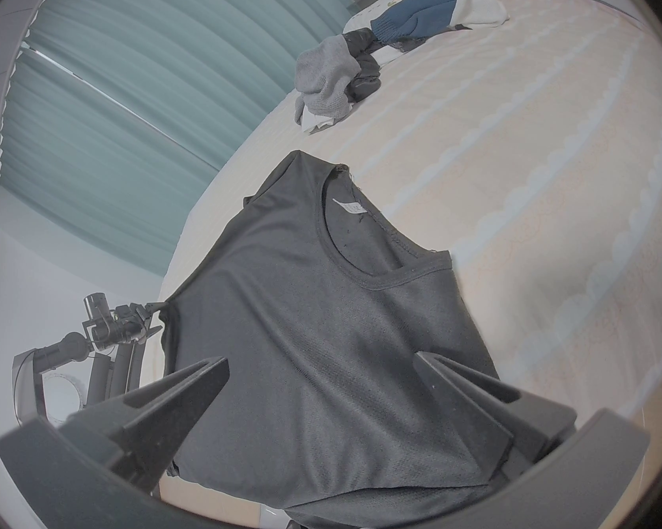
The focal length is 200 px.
Query: How far into the scene is the surface at (172, 99), counting from the camera? I need it in m. Digits only.
Result: 0.885
Query: How far into the scene is the surface at (272, 404), counting from the camera? I need it in m. Digits only.
Result: 0.163
Query: How far into the scene is the surface at (449, 308), counting from the camera? I need it in m. Digits only.
Result: 0.116
Query: How far into the scene is the surface at (217, 149), counting from the camera? I need it in m. Digits only.
Result: 1.272
Query: How far into the scene is the surface at (133, 228), counting from the camera? I need it in m. Digits only.
Result: 1.488
Query: How far into the scene is the surface at (303, 435), counting from the camera? I need it in m. Digits only.
Result: 0.133
Query: How far back from the lens is the surface at (471, 142)? I need it in m. Digits only.
Result: 0.149
Query: Determine the distance from the surface at (172, 99) to the surface at (133, 228). I need it in m. Digits only.
Result: 1.340
